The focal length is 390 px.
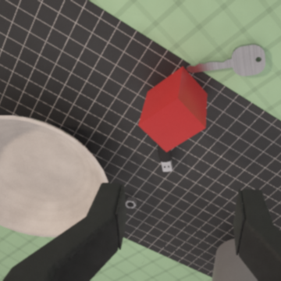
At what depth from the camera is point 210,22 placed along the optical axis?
263 mm

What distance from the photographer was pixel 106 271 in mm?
458

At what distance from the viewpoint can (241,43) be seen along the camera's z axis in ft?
0.881

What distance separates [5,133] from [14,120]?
3.0cm

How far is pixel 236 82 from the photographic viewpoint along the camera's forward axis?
0.287 metres

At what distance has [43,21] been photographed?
0.927 ft

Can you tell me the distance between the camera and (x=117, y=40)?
282 millimetres

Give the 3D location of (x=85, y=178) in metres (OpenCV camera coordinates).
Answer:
(-0.049, 0.034, 0.362)

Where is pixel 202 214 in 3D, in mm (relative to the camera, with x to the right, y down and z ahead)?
(60, 72, 377)

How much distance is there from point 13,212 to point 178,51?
0.740ft

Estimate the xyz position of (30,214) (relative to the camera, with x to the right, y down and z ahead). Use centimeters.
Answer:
(-10.5, 7.1, 39.0)

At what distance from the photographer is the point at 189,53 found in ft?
0.916

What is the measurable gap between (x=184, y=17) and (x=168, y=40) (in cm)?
2.0

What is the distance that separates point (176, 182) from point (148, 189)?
1.14 inches

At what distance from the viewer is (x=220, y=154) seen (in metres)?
0.329

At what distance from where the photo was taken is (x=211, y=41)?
27.1 centimetres
